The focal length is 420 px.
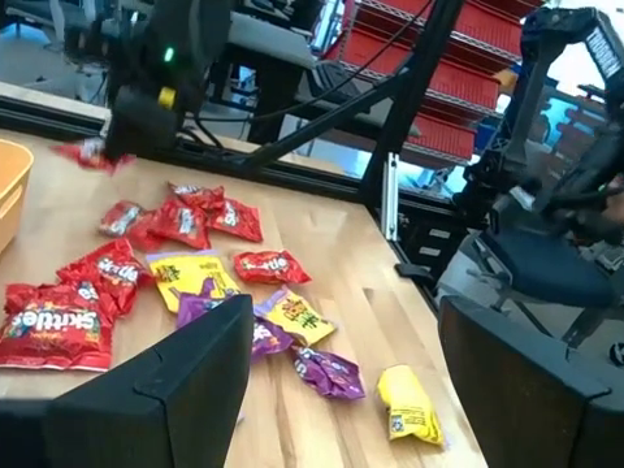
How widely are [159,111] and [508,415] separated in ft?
1.22

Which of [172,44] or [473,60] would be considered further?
[473,60]

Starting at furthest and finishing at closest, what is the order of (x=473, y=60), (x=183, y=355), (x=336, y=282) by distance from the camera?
(x=473, y=60)
(x=336, y=282)
(x=183, y=355)

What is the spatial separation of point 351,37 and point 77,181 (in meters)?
2.00

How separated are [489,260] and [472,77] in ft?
6.04

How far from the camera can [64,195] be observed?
19.34 inches

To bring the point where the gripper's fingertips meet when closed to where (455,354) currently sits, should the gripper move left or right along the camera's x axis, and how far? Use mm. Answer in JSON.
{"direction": "right", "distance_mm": 22}

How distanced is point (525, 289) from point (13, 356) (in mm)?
1697

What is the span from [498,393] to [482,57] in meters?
3.50

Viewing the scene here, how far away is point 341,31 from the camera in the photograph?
2253 mm

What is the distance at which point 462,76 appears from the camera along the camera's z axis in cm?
305.2

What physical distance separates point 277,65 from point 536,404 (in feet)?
3.59

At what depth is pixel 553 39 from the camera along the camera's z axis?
72.6 centimetres

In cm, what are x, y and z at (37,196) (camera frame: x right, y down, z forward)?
(-30.8, -4.1, 47.2)

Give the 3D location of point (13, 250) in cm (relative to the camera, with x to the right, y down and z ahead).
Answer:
(-27.8, 1.5, 39.3)

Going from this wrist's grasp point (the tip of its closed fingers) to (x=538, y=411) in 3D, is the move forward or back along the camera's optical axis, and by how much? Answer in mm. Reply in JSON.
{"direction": "back", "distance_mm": 42}

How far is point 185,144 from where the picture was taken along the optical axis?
2.232 ft

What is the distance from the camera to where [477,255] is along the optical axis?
186.7 centimetres

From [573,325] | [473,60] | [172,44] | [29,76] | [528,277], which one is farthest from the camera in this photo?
[473,60]

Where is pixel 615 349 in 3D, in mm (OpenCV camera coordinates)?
(1515, 574, 2055)

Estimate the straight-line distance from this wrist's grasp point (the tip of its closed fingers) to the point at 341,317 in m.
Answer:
0.37

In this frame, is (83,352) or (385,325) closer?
(83,352)

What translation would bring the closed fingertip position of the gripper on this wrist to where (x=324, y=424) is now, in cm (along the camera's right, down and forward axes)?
(-0.1, 13.5, 23.1)

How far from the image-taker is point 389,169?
0.73 m

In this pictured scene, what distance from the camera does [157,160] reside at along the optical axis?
0.65m

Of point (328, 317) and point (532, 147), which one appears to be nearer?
point (328, 317)

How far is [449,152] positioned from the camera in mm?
3228
